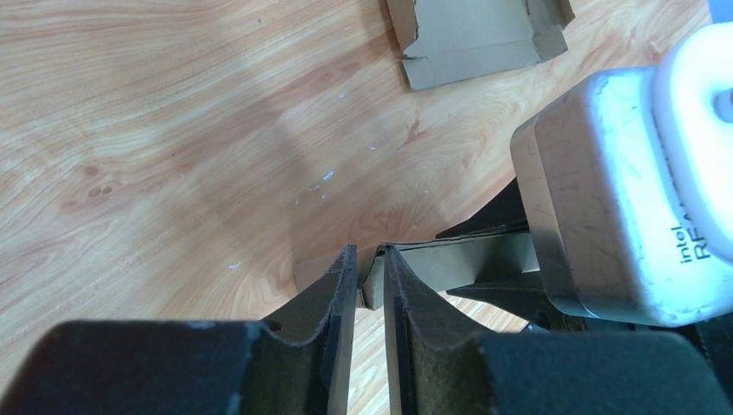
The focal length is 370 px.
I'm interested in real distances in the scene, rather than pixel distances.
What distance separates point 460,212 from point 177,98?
208mm

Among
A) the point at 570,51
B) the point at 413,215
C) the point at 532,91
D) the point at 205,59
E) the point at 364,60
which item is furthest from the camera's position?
the point at 570,51

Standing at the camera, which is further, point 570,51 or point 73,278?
point 570,51

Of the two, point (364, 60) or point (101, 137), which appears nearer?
point (101, 137)

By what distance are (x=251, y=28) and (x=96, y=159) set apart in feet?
0.362

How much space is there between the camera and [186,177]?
20.3 centimetres

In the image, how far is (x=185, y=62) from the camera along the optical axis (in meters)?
0.201

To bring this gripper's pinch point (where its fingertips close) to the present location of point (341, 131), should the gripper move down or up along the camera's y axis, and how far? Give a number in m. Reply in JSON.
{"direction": "up", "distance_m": 0.069}

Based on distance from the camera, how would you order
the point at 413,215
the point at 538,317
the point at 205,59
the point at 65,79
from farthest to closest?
the point at 413,215
the point at 205,59
the point at 65,79
the point at 538,317

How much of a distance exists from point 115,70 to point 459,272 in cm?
19.9

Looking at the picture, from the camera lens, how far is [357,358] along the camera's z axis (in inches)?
10.04

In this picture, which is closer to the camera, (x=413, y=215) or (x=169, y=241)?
(x=169, y=241)

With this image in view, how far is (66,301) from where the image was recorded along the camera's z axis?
179mm

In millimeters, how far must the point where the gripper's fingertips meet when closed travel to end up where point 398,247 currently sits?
19

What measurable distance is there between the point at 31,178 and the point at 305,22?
167mm

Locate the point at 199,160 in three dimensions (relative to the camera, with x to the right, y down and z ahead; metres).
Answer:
(-0.096, -0.028, 0.206)

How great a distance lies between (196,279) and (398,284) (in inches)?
5.83

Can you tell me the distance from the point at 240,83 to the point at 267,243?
95mm

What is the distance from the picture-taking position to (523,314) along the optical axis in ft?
0.537

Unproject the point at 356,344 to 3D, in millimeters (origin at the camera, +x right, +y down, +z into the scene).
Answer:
(-11, 91, 255)

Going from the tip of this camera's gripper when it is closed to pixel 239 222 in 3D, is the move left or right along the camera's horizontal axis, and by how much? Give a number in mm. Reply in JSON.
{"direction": "left", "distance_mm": 76}

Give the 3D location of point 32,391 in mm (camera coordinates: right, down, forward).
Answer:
(-28, 15, 30)

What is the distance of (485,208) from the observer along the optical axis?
17.3 centimetres

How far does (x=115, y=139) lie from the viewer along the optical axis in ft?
0.614

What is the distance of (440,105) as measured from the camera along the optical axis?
283 millimetres

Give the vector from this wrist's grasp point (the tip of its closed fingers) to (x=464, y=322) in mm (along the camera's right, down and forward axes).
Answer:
(21, 6, -69)

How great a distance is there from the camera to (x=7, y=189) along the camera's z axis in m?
0.168
